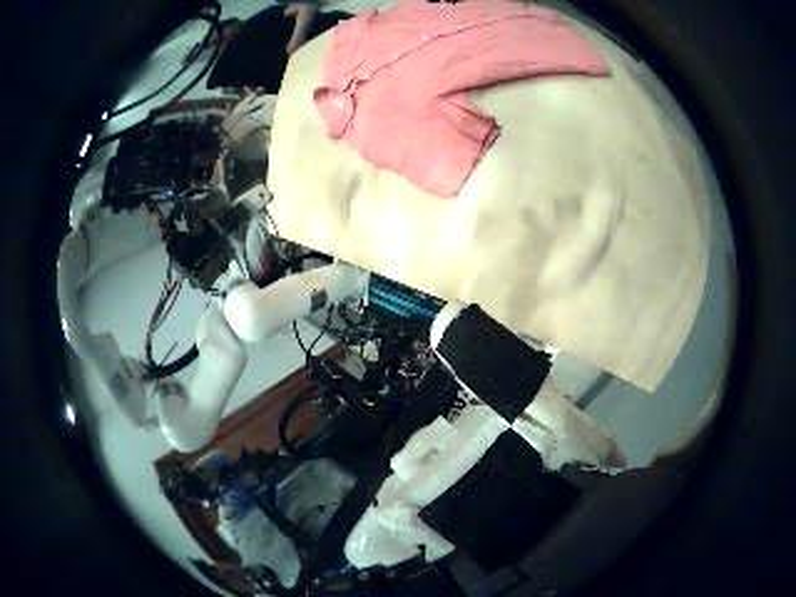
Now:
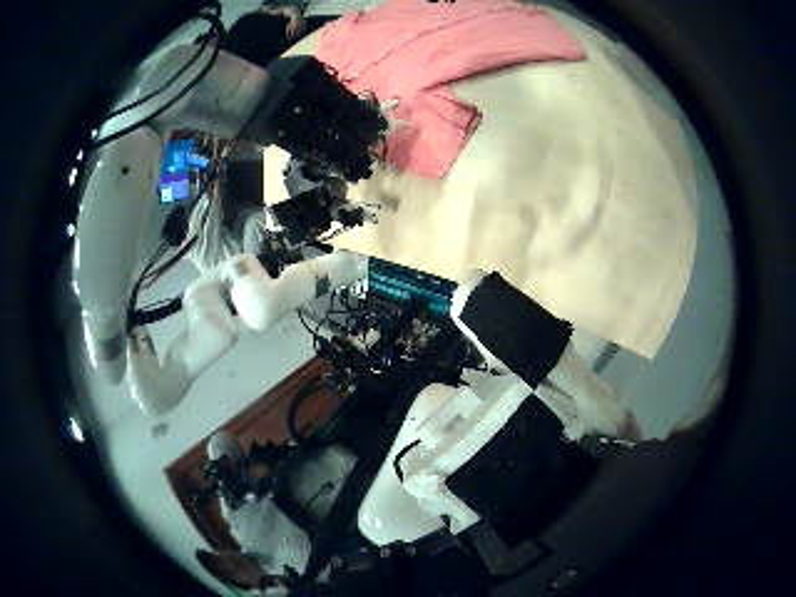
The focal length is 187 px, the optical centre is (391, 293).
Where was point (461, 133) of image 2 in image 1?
[477, 146]
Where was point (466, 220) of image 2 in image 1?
[476, 241]
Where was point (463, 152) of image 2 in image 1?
[478, 168]
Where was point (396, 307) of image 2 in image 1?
[397, 324]
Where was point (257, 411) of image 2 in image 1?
[250, 414]
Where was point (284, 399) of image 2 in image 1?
[279, 403]
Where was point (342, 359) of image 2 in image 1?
[333, 385]
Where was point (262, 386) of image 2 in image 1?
[257, 389]
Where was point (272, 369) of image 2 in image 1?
[268, 372]
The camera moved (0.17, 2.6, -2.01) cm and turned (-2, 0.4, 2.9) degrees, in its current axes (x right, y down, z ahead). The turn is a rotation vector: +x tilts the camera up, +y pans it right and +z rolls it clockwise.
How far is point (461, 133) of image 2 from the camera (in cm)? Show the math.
Match in image 1: (477, 146)
Lens distortion: too large to triangulate
Estimated depth ≈ 23.3 cm
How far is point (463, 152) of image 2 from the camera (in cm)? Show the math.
Match in image 1: (478, 168)
Lens distortion: too large to triangulate
Estimated depth ≈ 25.0 cm
